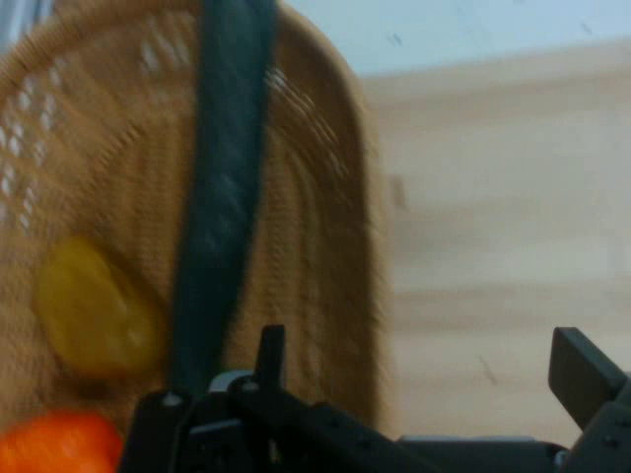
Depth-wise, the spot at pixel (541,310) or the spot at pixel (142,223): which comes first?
It looks like the spot at pixel (541,310) is nearer.
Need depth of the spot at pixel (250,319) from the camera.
About 36.4 cm.
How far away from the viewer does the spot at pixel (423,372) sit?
It's about 33.9 cm away.
